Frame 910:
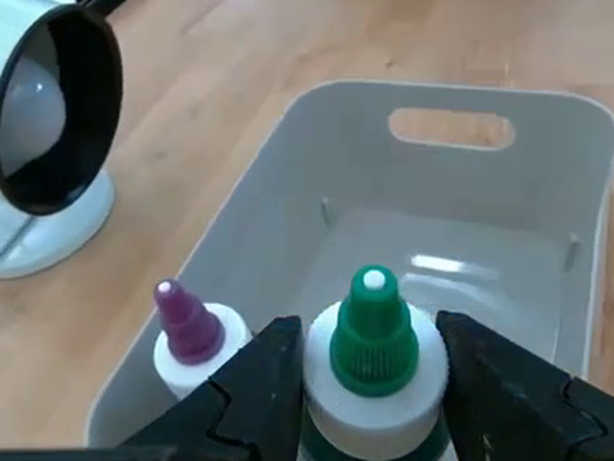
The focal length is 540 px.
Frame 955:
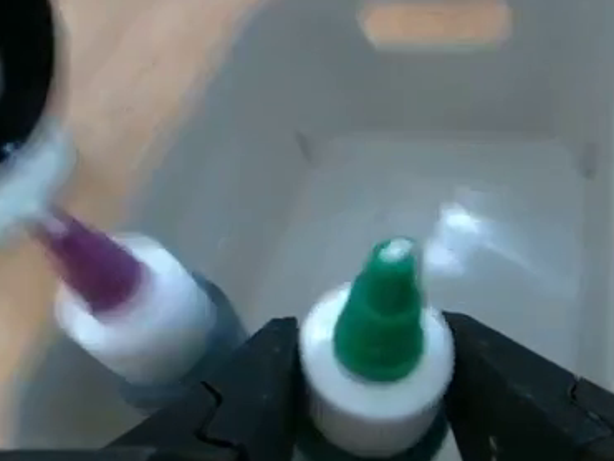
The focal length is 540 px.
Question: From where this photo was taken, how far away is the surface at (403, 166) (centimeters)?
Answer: 22.8cm.

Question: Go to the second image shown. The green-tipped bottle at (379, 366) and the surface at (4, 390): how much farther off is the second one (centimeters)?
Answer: 14.3cm.

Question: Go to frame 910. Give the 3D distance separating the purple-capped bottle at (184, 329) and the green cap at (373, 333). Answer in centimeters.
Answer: 6.5cm.

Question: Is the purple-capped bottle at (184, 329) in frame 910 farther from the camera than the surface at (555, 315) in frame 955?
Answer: No.

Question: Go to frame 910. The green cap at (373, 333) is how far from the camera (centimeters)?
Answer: 8.1cm.

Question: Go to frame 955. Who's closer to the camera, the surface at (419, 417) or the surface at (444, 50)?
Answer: The surface at (419, 417).

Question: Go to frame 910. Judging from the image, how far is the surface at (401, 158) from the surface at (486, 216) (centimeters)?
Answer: 5.4cm.

